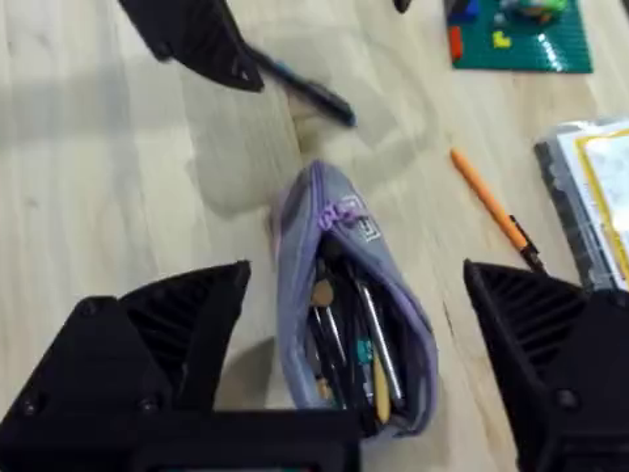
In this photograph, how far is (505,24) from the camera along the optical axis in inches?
19.33

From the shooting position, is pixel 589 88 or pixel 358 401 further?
pixel 589 88

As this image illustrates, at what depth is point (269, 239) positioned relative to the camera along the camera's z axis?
16.36 inches

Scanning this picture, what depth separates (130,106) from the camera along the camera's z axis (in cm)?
43.6

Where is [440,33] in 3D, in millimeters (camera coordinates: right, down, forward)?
(132, -212, 488)

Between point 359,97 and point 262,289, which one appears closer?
point 262,289

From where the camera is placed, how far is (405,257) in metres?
0.420

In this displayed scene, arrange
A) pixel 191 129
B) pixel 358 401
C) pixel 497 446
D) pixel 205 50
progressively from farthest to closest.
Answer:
pixel 191 129
pixel 497 446
pixel 358 401
pixel 205 50

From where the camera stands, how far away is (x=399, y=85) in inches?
18.36

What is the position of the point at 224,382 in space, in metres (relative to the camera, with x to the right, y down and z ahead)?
(-0.069, 0.114, 0.383)

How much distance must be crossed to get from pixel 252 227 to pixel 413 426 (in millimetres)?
206

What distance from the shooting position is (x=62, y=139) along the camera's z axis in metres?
0.424

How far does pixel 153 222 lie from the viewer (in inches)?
16.19

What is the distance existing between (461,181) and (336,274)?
0.163 meters

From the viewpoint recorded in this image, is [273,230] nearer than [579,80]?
Yes

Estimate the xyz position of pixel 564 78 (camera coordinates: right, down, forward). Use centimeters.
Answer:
(26.6, -16.9, 48.9)

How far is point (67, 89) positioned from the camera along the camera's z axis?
0.436 metres

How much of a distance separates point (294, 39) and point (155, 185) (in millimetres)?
194

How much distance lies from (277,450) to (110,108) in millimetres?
409

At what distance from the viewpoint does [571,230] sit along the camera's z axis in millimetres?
428

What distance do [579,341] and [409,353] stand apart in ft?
0.672

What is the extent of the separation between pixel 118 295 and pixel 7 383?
0.095m

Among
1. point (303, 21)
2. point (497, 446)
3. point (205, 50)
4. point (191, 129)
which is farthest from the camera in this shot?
point (303, 21)
